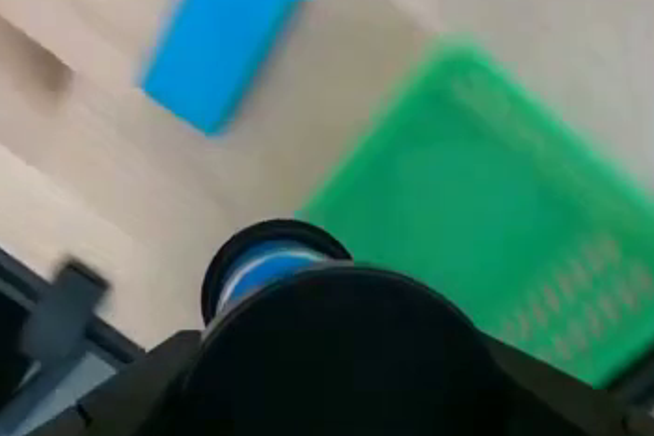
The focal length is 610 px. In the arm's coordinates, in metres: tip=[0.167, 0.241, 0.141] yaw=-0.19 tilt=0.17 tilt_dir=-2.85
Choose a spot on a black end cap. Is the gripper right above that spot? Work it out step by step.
Black end cap: at (332, 401)
Spot straight below the gripper: (324, 352)
Error right in the image ≈ 0.002 m
Error up in the image ≈ 0.009 m (measured in the arm's xy plane; from this camera angle, the point appears below the landing spot)
Image right, in the arm's axes = (cos(yaw), sin(yaw)) = (cos(-0.19), sin(-0.19)) = (0.982, -0.189)
Image up, in the arm's axes = (-sin(yaw), cos(yaw)) = (0.189, 0.982)
Move = error right · image right + error up · image up = 0.002 · (0.982, -0.189) + 0.009 · (0.189, 0.982) = (0.004, 0.008) m
New position = tip + move = (0.167, 0.241) + (0.004, 0.008) = (0.171, 0.249) m
Distance to move = √(0.004² + 0.008²) = 0.009 m
Lined up (within 0.02 m)? 0.009 < 0.02, so yes
